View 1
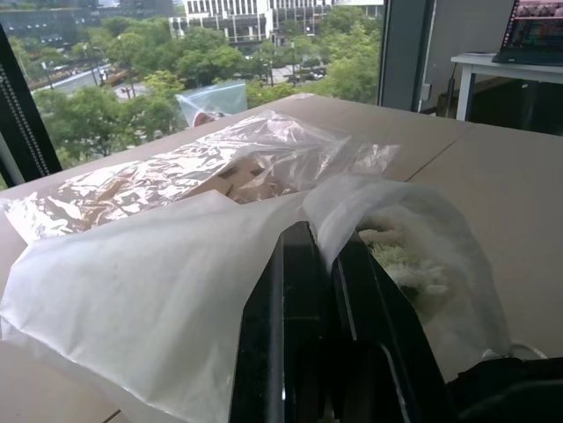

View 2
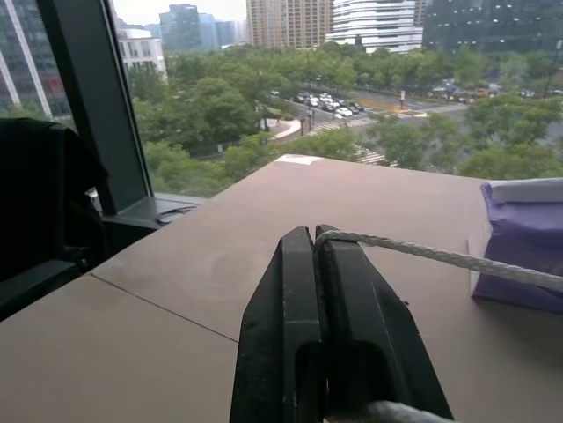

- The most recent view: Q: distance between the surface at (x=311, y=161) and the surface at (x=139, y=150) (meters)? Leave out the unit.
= 0.760
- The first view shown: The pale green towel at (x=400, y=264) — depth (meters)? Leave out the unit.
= 0.097
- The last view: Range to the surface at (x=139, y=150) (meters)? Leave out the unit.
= 1.215
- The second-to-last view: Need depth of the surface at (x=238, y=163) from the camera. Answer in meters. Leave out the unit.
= 0.373
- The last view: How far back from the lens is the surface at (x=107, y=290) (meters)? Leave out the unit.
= 0.366
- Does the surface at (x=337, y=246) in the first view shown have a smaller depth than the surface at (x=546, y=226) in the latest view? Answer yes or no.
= yes
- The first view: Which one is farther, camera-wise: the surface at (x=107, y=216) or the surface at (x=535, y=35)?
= surface at (x=535, y=35)
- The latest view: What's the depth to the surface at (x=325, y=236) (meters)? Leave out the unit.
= 0.085
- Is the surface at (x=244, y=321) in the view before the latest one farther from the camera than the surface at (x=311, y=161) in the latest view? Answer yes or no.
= no
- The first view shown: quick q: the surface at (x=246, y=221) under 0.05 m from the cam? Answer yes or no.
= no
